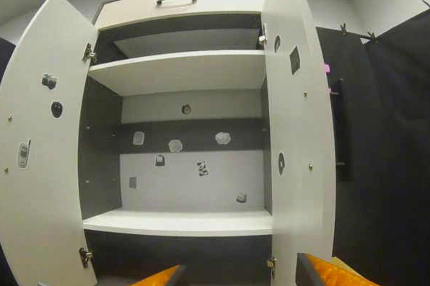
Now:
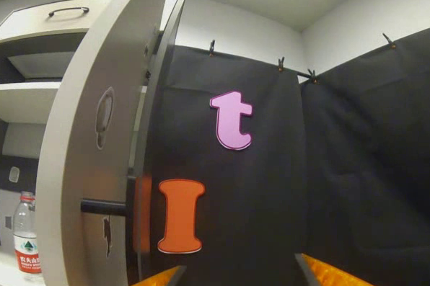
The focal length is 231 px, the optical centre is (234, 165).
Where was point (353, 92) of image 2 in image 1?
[411, 49]
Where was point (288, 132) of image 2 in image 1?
[364, 87]
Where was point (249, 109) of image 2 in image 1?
[327, 68]
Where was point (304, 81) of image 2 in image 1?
[367, 42]
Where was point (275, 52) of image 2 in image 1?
[333, 18]
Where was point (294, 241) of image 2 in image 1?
[381, 181]
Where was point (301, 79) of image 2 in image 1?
[363, 41]
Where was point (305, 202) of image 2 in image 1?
[386, 147]
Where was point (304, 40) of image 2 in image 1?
[354, 6]
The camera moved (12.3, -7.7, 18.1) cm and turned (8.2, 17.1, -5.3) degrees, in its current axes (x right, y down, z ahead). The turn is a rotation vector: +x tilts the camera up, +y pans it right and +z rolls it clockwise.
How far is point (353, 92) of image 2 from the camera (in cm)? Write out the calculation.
In image 1: (411, 49)
Lens distortion: too large to triangulate
Estimated depth ≈ 81.3 cm
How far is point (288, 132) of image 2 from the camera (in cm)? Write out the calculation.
In image 1: (364, 87)
Lens distortion: too large to triangulate
Estimated depth ≈ 98.6 cm
